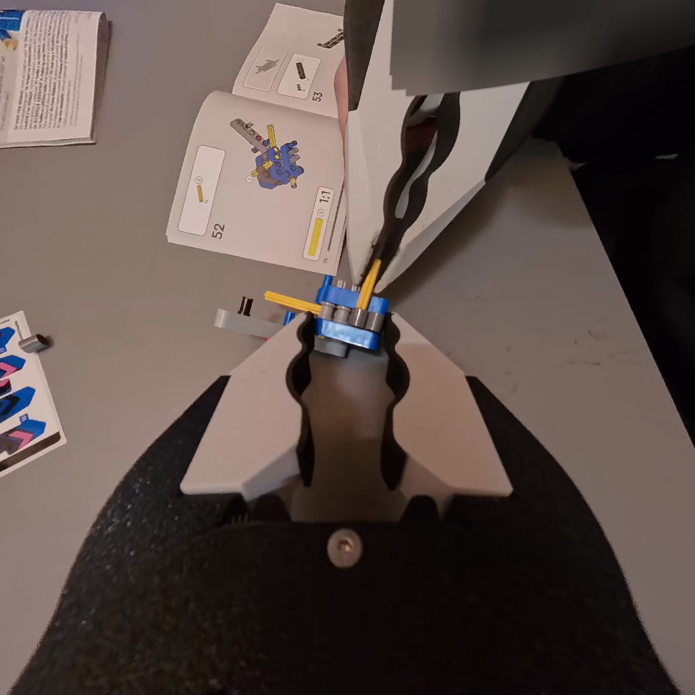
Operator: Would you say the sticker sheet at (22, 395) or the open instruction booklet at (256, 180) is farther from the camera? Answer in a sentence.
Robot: As for the sticker sheet at (22, 395) and the open instruction booklet at (256, 180), the farther away is the open instruction booklet.
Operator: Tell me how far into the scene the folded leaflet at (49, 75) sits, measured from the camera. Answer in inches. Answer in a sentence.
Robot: The camera depth at the folded leaflet at (49, 75) is 8.0 inches.
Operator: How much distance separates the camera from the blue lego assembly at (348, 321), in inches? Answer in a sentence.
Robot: Looking through the camera, the blue lego assembly at (348, 321) is about 5.2 inches away.
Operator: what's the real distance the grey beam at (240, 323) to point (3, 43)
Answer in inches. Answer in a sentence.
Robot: The estimated distance from point (3, 43) to the grey beam at (240, 323) is 11.4 inches.
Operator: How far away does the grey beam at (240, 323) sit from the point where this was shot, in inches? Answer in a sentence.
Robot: From the viewpoint of this photo, the grey beam at (240, 323) is 5.2 inches away.
